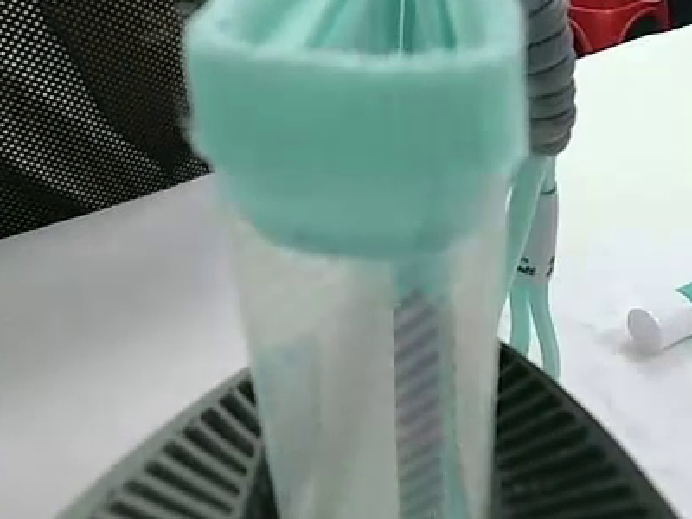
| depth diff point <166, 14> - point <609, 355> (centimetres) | 10.1 |
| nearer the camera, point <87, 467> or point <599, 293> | point <87, 467> |
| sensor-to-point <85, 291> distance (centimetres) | 37.8 |
